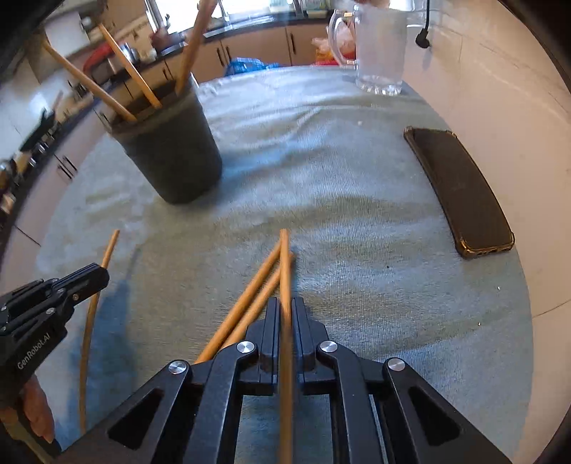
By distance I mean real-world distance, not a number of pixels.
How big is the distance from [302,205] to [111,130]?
0.163 meters

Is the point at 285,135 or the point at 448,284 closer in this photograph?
the point at 448,284

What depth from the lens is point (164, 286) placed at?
0.500ft

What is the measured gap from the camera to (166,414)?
4.2 cm

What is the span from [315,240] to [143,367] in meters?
0.164

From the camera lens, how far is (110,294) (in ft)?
0.510

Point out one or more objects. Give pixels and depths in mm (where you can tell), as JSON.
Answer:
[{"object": "clear glass mug", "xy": [378, 46]}, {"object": "black phone", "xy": [460, 189], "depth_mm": 147}]

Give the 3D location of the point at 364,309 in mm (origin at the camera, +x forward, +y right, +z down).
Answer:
(126, 52, 40)

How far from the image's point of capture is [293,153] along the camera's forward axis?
0.651ft

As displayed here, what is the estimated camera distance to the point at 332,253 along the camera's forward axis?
14.7 cm

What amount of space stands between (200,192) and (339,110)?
7.60 inches

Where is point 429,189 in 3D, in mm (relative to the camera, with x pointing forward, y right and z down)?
(161, 134, -51)

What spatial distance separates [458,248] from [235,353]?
0.559 ft

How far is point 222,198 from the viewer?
0.606 feet

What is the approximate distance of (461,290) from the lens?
118 mm

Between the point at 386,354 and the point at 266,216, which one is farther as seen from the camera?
the point at 266,216

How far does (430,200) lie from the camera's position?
0.513ft

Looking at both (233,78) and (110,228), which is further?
(233,78)
